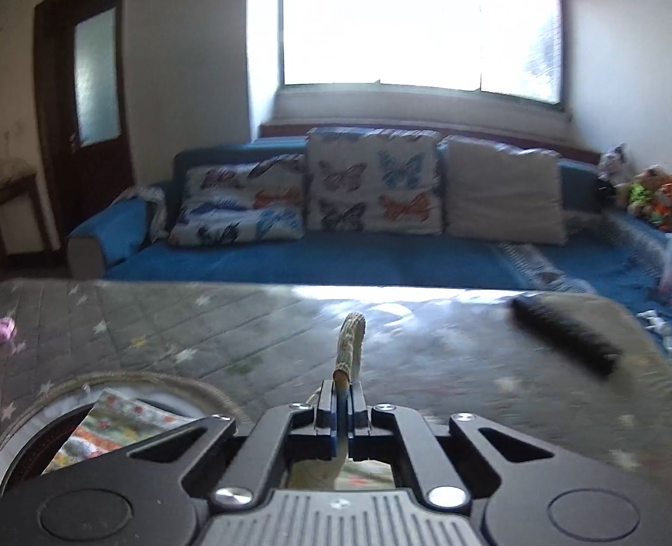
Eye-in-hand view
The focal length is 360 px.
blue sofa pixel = (340, 257)
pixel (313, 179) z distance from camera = 1.65 meters
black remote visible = Yes
